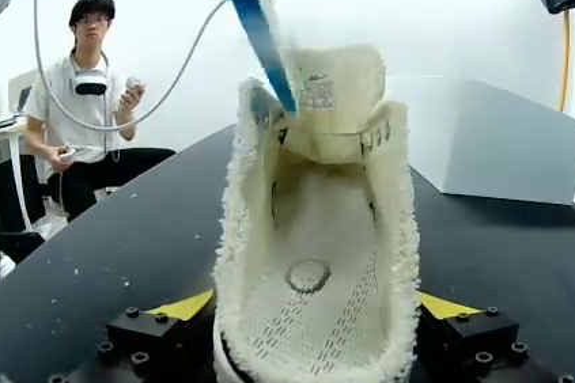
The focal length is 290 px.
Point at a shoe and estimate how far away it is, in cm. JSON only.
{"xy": [317, 262], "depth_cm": 15.2}
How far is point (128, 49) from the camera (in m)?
1.178
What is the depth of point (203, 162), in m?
0.358
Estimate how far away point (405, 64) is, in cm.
122.5
